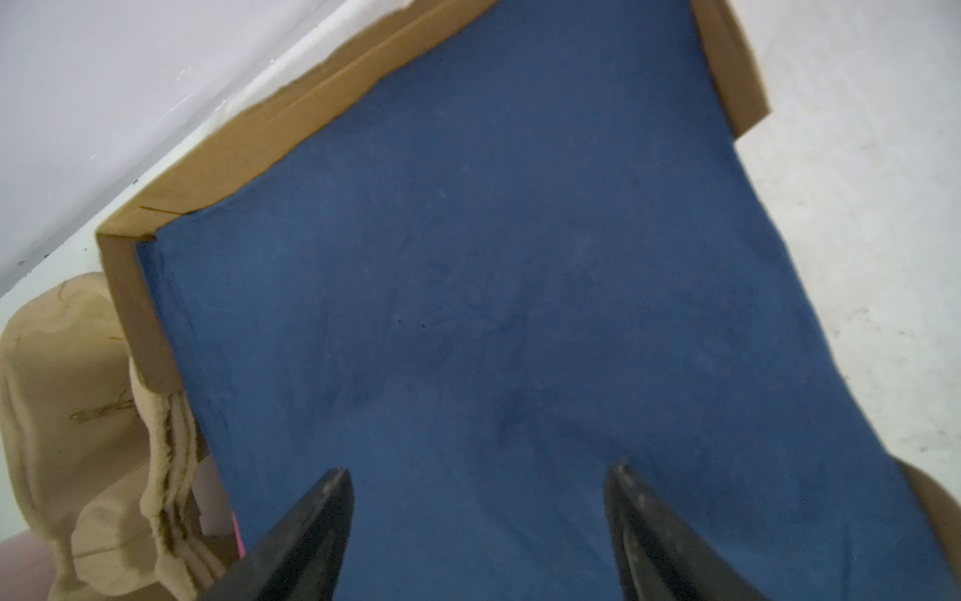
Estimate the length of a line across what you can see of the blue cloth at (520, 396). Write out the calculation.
Physical size ≈ 25.6 cm
Edge pixels: (239, 526), (794, 270)
Apparent size = √((794 - 239)² + (526 - 270)²) = 611 px
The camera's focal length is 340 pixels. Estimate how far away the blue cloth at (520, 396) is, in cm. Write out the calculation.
Depth = focal length × physical size / apparent size = 340 × 25.6 / 611 = 14.2 cm
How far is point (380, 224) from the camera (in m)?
0.154
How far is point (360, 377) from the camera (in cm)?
15.5
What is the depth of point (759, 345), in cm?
12.0
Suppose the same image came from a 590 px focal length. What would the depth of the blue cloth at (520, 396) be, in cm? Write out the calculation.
Depth = focal length × physical size / apparent size = 590 × 25.6 / 611 = 24.7 cm
